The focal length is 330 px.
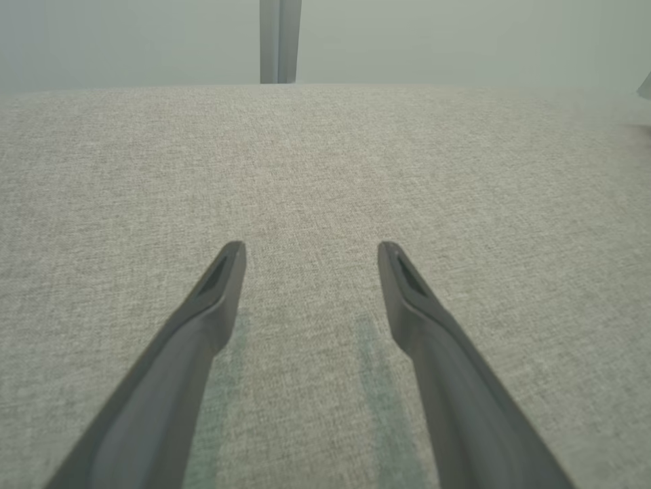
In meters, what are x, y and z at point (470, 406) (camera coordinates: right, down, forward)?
(0.027, 0.031, 0.064)

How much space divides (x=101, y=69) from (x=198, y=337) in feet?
1.779

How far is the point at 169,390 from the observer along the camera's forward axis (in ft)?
0.207

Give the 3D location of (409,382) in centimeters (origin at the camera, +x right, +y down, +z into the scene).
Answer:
(2.8, 4.5, 11.2)

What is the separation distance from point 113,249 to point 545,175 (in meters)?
0.245

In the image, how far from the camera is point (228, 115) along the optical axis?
21.5 cm

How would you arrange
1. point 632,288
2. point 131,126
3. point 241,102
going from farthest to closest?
point 241,102 > point 131,126 > point 632,288

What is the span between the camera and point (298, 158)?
0.618 feet

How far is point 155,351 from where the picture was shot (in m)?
0.068

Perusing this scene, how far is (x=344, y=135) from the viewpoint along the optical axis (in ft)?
0.706

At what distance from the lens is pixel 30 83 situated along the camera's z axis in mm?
417

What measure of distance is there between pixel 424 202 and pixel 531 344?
0.081m

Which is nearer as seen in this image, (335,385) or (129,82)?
(335,385)

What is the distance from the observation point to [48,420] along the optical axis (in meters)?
0.085

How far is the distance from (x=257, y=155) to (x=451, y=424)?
0.521 ft

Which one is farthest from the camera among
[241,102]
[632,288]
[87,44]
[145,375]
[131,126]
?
[87,44]

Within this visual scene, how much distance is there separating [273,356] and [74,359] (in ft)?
0.203

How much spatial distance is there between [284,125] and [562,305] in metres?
0.178

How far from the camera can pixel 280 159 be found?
0.606 ft

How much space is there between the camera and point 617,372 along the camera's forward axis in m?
0.127

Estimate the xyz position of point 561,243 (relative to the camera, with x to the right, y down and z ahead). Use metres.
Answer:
(0.118, 0.000, 0.171)

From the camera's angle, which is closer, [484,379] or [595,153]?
[484,379]
